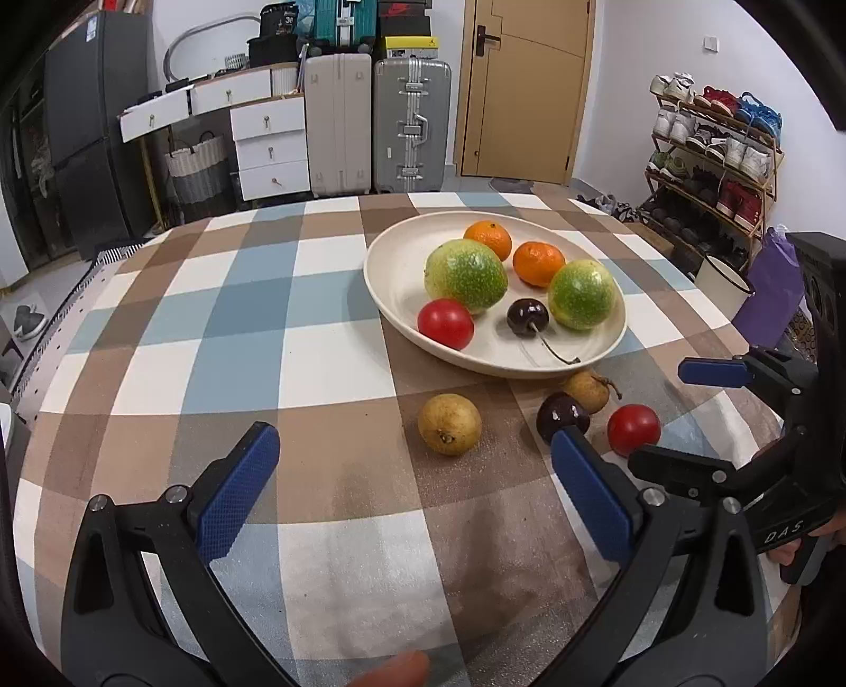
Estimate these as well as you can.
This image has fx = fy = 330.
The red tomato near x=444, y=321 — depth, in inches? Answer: 6.9
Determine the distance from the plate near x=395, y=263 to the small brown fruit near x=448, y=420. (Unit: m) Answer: 0.151
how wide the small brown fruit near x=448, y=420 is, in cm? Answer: 2.9
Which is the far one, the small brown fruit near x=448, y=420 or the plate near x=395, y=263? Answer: plate
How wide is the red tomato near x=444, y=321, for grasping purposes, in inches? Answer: 1.2
